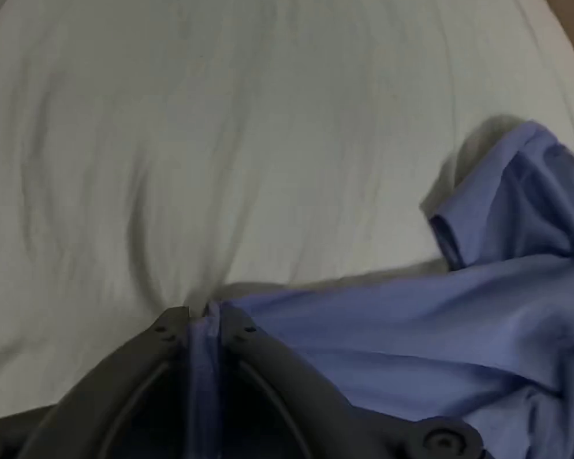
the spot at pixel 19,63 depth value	0.090 m
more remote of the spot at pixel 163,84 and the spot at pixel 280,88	The spot at pixel 280,88
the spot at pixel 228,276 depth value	0.113 m
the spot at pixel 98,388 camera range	0.060 m
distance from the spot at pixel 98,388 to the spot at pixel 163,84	0.110 m
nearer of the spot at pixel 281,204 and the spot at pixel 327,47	The spot at pixel 281,204
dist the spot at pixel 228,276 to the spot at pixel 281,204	0.034 m
